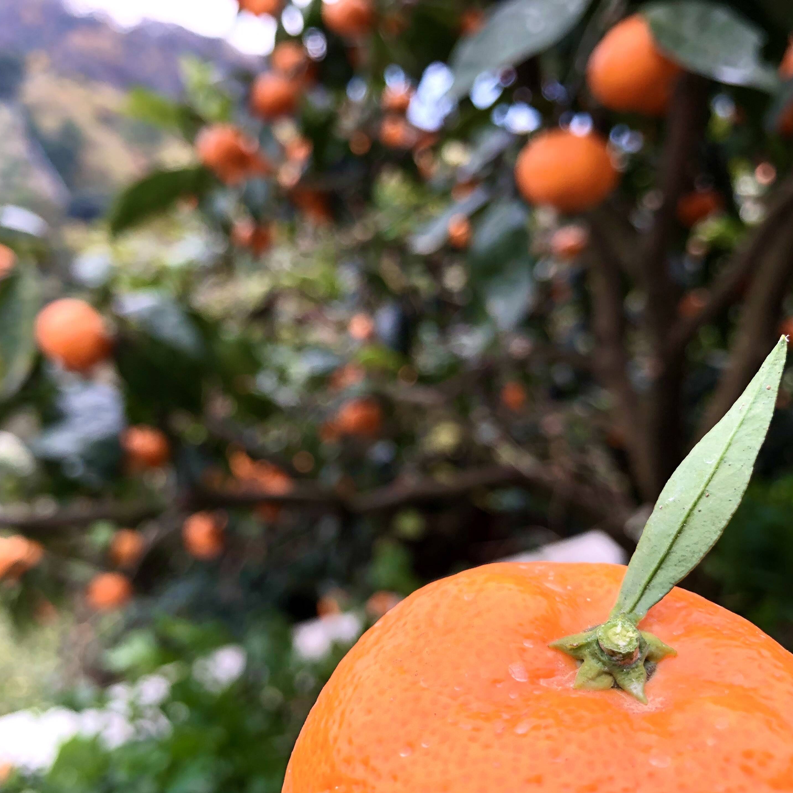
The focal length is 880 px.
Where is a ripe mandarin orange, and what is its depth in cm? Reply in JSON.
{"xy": [565, 170], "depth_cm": 54.2}
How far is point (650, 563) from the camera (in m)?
0.216
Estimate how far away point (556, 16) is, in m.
0.455
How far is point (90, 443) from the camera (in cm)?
68.7
